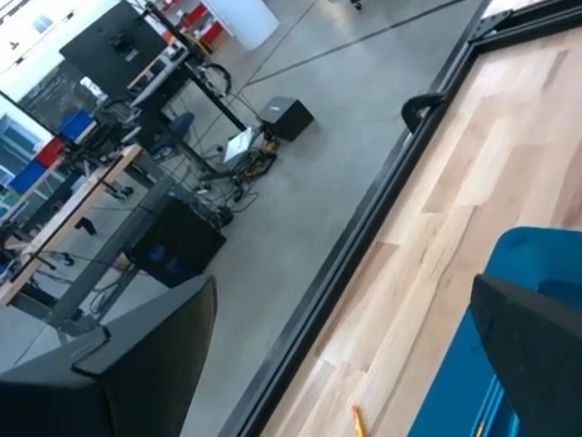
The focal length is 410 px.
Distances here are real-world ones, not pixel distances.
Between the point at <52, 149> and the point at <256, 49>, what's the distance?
About 2.66 m, straight-line.
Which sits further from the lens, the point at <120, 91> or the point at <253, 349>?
The point at <120, 91> is further.
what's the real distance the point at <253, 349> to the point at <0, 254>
Somewhere around 1.98 m.
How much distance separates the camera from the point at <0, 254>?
Maybe 2.83 m.
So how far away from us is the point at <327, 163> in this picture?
Estimated at 2.78 m.
